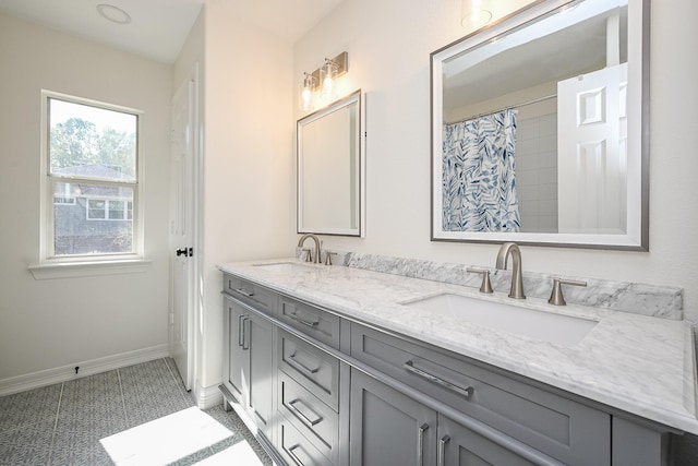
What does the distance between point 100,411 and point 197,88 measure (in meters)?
2.15

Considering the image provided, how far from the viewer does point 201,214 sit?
2047mm

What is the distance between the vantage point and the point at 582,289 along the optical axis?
1.03 m

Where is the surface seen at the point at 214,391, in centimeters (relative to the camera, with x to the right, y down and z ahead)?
(-88, 104, 207)

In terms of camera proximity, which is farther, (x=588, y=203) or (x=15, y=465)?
(x=15, y=465)

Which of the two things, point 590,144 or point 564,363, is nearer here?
point 564,363

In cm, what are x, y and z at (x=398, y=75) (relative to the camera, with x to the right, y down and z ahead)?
(26, -81, 163)

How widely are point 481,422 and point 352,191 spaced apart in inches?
55.6

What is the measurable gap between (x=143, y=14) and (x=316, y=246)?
6.36 ft

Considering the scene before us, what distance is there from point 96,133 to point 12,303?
1366 mm

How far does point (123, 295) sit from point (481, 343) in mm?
2901

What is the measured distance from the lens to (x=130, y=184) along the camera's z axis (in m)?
2.68

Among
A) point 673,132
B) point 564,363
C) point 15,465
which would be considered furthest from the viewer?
point 15,465

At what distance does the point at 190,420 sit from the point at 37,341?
1376 mm

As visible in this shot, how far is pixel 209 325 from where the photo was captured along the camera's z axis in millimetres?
2055

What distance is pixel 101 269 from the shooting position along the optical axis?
8.24 feet

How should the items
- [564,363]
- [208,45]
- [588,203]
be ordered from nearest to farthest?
[564,363], [588,203], [208,45]

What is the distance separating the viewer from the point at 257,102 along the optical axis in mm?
2260

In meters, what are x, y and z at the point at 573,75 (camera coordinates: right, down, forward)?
(0.76, -0.53, 1.07)

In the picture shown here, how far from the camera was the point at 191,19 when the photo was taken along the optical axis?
217 cm

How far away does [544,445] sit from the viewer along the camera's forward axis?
60 cm

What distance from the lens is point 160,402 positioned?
2.10m
